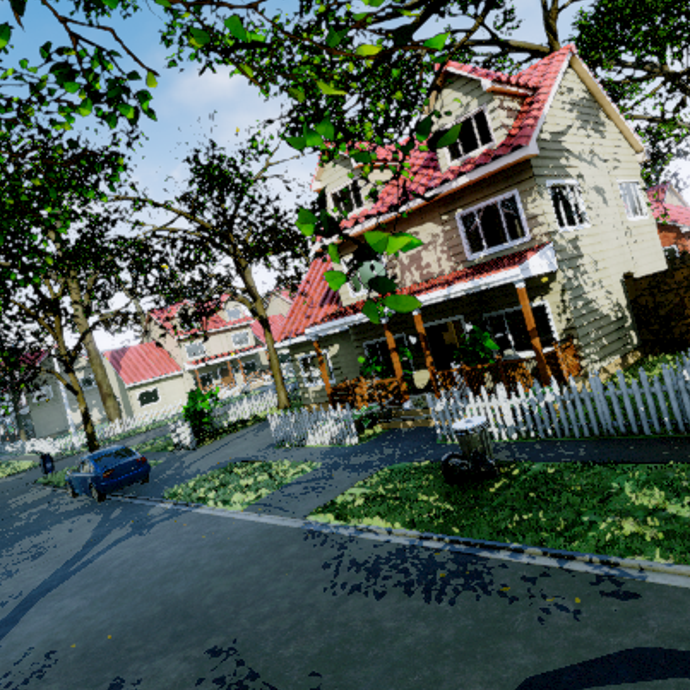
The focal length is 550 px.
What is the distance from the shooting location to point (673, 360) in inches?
577

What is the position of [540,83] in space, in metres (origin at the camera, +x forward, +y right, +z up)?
(15.55, 5.56, 7.51)

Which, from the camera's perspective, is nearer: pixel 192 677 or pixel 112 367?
pixel 192 677

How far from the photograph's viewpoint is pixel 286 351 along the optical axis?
5822cm

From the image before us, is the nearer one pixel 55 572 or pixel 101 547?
pixel 55 572

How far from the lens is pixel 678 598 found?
5.51 meters

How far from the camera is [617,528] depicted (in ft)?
23.3

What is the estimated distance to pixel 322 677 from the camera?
5.64 meters

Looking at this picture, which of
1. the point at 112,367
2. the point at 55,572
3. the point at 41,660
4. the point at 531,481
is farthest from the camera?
the point at 112,367

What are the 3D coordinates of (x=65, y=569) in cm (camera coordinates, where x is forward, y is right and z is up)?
(1137, -580, -463)

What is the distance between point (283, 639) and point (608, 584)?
3.67 meters

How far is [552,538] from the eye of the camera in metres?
7.34

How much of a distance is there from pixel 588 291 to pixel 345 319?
690 cm

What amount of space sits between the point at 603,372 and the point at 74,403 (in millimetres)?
58259

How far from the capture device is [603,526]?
717 cm

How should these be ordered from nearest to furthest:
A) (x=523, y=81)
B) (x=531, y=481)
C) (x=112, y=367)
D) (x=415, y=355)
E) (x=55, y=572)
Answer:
(x=531, y=481) < (x=55, y=572) < (x=523, y=81) < (x=415, y=355) < (x=112, y=367)

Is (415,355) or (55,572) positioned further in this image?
(415,355)

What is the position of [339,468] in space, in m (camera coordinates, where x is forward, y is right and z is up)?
(13.37, -0.15, -2.95)

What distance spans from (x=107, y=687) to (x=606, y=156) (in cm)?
1859

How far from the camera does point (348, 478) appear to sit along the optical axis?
12.3m

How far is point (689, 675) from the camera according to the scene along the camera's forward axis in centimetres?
451

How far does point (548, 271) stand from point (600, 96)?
26.2 ft

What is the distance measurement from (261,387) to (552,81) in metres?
39.2
